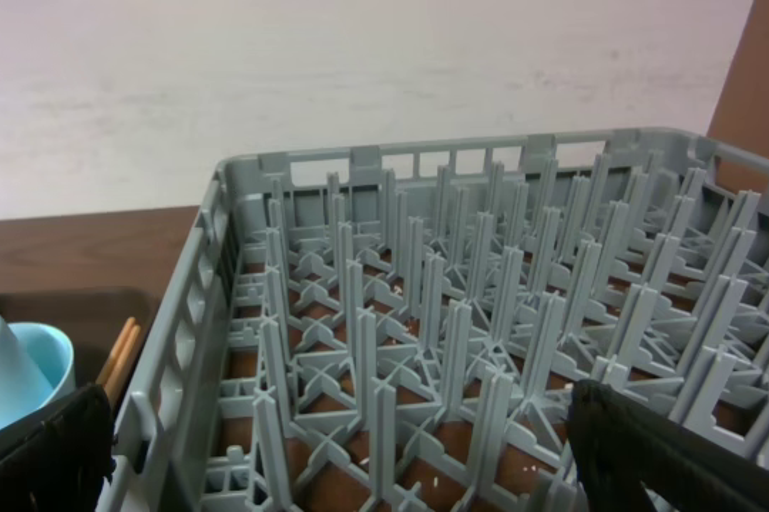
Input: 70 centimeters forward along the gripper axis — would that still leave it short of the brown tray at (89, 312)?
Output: no
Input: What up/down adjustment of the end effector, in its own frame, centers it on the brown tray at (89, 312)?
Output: 14.9 centimeters down
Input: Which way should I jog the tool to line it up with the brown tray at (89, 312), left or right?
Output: left
